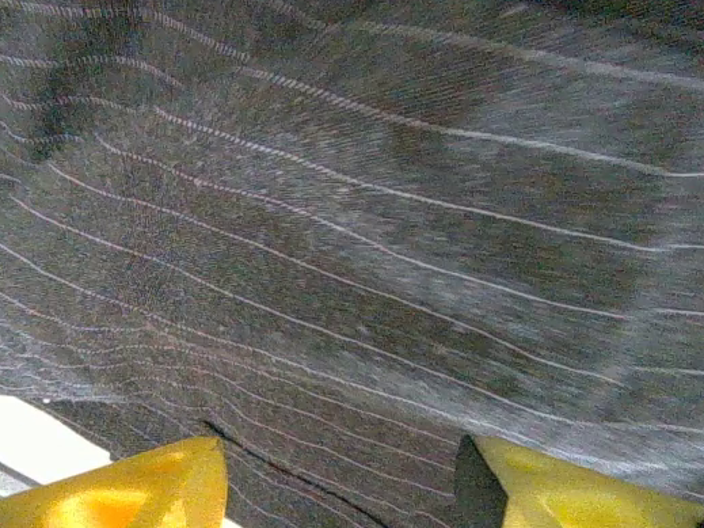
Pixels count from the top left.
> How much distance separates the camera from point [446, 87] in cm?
Estimated at 9.1 cm.
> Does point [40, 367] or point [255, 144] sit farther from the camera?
point [40, 367]
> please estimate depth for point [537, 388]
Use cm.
11.1 cm from the camera.
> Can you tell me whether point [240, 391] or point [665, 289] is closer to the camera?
Should be point [665, 289].
